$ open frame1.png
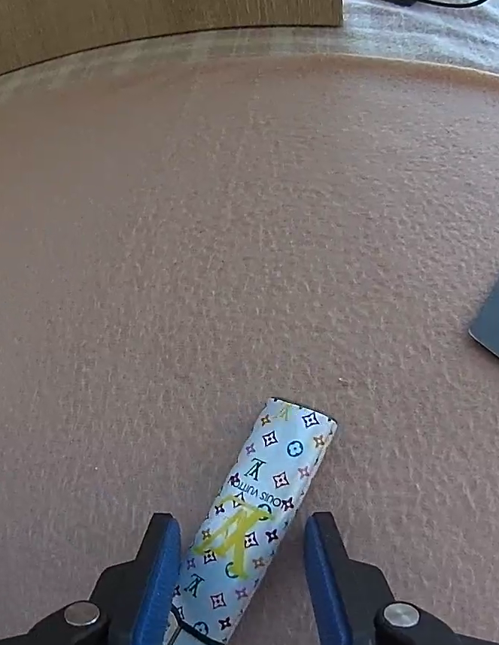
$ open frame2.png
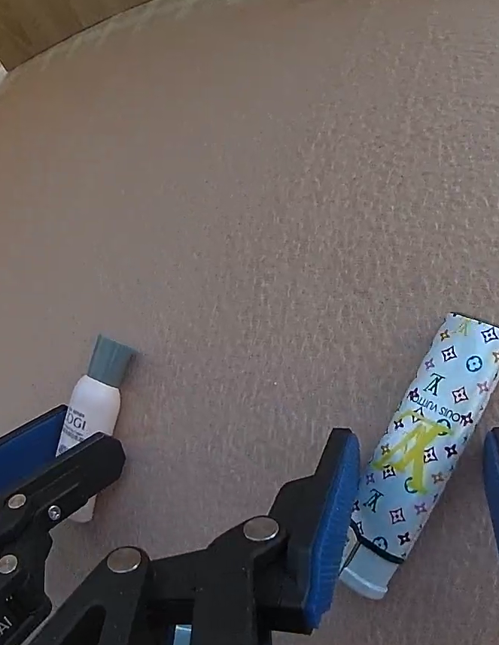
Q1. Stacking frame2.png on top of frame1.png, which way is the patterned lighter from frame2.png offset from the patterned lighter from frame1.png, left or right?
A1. Right

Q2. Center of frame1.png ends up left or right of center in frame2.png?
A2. Right

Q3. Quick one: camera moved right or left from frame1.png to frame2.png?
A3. Left

